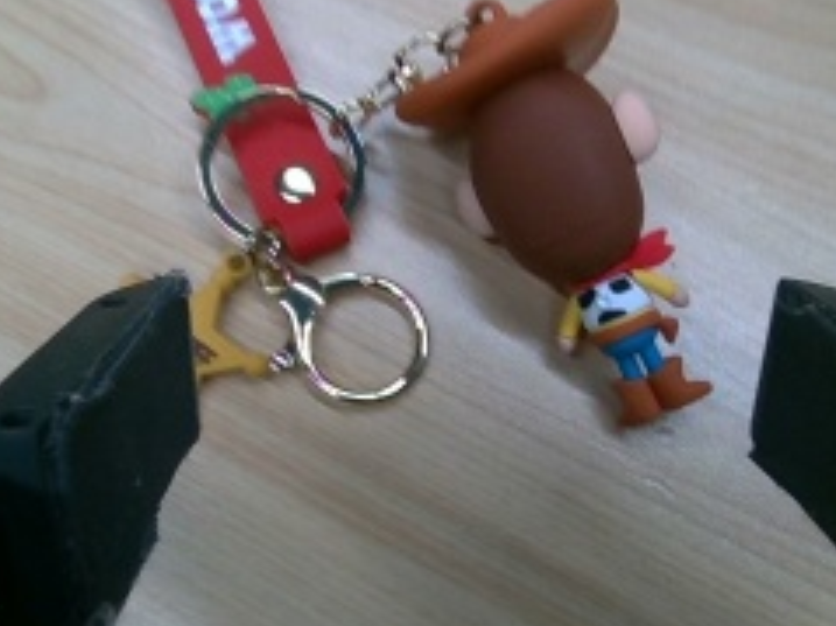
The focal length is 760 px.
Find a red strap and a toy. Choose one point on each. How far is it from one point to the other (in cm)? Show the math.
Red strap: at (274, 141), depth ≈ 14.0 cm
Toy: at (557, 145), depth ≈ 11.9 cm
Offset across the image ≈ 4.8 cm
Depth offset = 14.0 - 11.9 = 2.1 cm
Total distance = √(offset across the image² + depth offset²) = √(4.8² + 2.1²) = 5.2 cm
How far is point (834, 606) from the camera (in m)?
0.124
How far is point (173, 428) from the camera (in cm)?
8.8
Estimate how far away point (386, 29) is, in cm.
15.6
